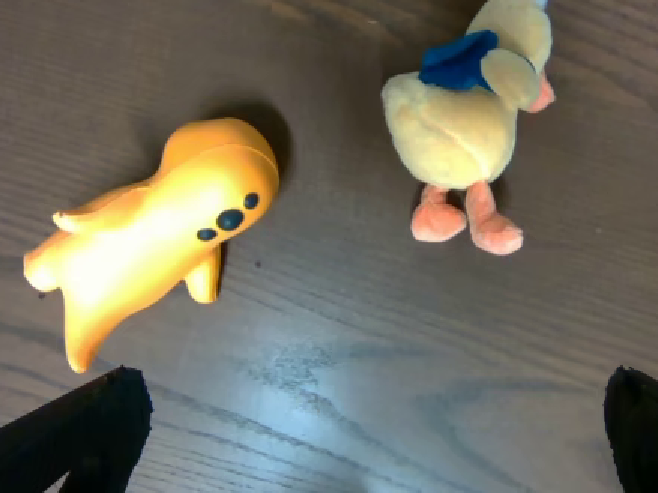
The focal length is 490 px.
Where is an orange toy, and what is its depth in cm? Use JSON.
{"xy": [132, 244], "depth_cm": 24.0}
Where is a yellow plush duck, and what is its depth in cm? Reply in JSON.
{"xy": [452, 102], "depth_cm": 24.4}
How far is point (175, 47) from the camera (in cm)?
30.3
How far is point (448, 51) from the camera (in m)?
0.26
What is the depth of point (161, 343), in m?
0.30
